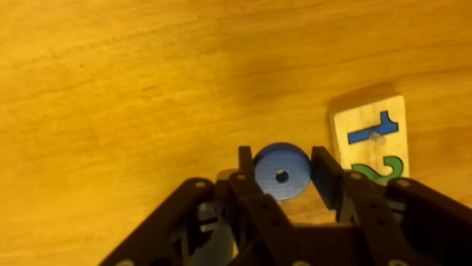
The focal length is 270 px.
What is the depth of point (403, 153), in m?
0.212
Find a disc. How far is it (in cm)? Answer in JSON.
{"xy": [270, 175], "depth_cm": 15.3}
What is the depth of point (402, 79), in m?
0.204
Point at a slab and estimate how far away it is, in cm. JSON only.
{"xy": [359, 154], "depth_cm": 21.2}
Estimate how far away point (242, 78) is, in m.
0.199
